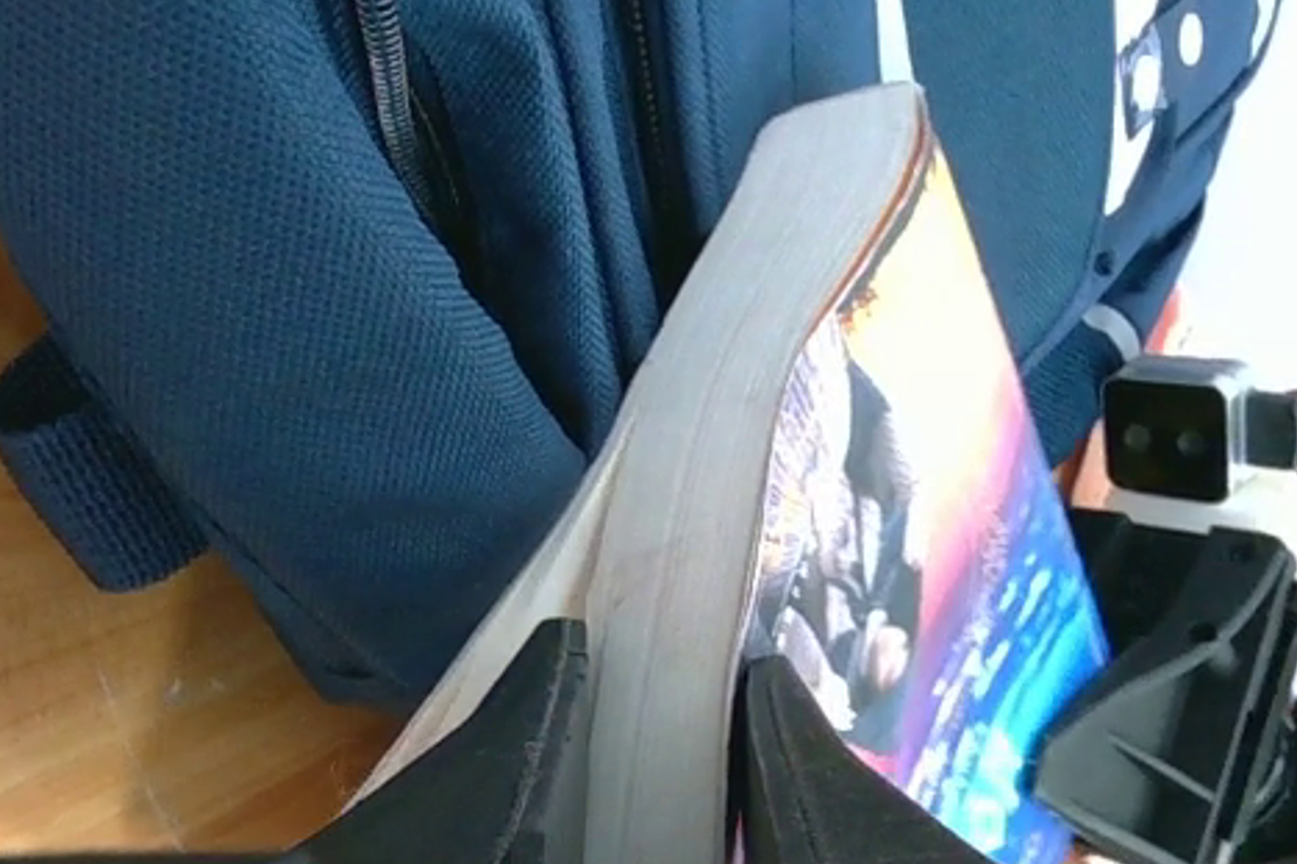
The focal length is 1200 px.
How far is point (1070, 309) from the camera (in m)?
0.316
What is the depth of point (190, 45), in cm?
10.3
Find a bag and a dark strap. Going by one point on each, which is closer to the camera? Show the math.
Bag: at (337, 90), depth ~ 11.3 cm
Dark strap: at (109, 507), depth ~ 13.7 cm
Compare the depths: 11.3 < 13.7
Answer: bag
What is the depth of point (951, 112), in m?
0.231
